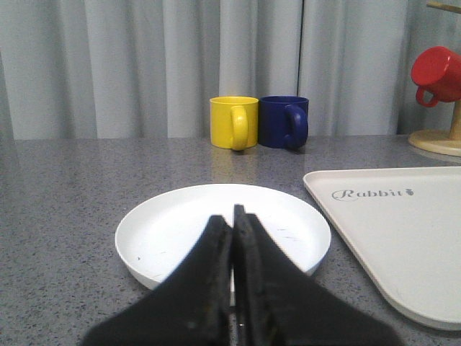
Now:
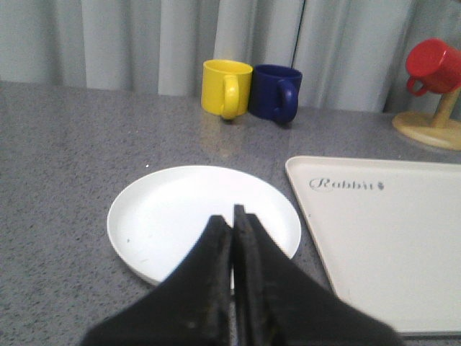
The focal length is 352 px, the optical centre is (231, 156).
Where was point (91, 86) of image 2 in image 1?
[102, 137]
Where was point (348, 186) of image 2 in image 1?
[375, 194]
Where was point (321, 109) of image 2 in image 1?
[333, 137]
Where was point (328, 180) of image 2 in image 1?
[351, 191]
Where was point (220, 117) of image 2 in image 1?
[230, 149]
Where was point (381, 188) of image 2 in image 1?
[410, 194]
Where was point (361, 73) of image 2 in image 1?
[368, 96]
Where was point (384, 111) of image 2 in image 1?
[397, 133]
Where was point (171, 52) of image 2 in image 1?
[177, 95]
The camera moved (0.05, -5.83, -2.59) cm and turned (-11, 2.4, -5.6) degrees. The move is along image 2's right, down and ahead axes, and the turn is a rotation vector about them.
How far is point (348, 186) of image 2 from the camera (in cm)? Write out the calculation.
In image 1: (375, 194)
Lens distortion: small
Without the rotation = (375, 194) rotated by (11, -2.4, 5.6) degrees = (356, 139)
Shift in y = 139 - 186 = -47 px
Pixels from centre = 139 - 156 = -17 px
Depth = (focal length * move down - pixels from centre * move ahead) / shift = (352 * (-5.83) - (-17) * (-2.59)) / (-47) = (-2052.16 - 44.03) / (-47) = -2096.19 / (-47) = 44.6 cm
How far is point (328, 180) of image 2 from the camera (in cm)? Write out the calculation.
In image 1: (351, 191)
Lens distortion: small
Without the rotation = (351, 191) rotated by (11, -2.4, 5.6) degrees = (334, 134)
Shift in y = 134 - 180 = -46 px
Pixels from centre = 134 - 156 = -22 px
Depth = (focal length * move down - pixels from centre * move ahead) / shift = (352 * (-5.83) - (-22) * (-2.59)) / (-46) = (-2052.16 - 56.98) / (-46) = -2109.14 / (-46) = 45.9 cm
